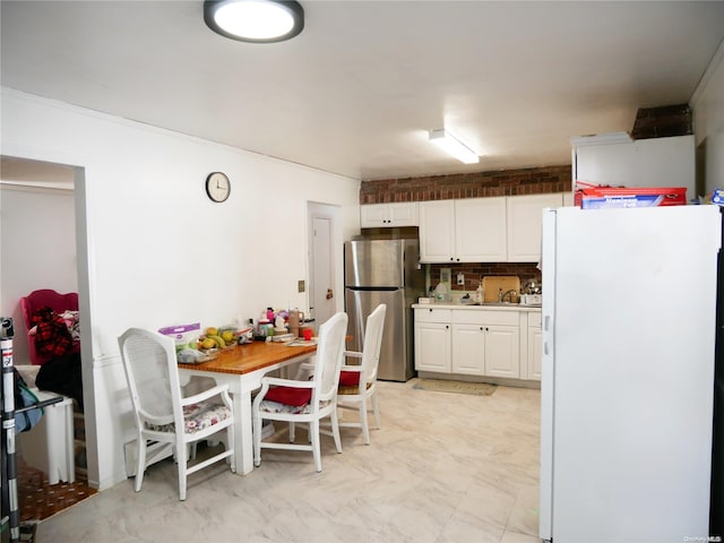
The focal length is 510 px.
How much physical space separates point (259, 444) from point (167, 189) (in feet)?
6.19

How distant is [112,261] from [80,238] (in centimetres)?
23

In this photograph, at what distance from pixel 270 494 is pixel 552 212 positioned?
225cm

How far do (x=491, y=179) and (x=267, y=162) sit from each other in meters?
2.57

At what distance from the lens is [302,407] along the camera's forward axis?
340 centimetres

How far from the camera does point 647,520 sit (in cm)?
222

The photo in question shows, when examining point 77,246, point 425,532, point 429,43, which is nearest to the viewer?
point 429,43

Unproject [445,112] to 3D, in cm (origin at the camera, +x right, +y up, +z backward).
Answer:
(53, 102, -325)

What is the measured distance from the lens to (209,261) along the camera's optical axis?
12.9ft

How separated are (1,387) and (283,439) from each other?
6.76 feet

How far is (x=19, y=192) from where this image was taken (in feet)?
17.3

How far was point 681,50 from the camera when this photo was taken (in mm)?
2299

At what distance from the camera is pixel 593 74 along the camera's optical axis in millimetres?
2580

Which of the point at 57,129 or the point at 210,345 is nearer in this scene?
the point at 57,129

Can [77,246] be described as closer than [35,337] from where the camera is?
Yes

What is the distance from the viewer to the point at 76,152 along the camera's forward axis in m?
2.98

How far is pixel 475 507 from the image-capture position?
9.29 feet

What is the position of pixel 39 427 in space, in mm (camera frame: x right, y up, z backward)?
(-2124, -1023, -3324)

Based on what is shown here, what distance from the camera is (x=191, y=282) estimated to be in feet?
12.3

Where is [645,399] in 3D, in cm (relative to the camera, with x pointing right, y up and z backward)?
(125, -57, -223)

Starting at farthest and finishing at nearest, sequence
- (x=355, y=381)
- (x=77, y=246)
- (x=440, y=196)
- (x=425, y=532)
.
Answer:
(x=440, y=196), (x=355, y=381), (x=77, y=246), (x=425, y=532)

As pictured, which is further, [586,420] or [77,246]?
[77,246]

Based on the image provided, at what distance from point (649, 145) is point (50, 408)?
4048mm
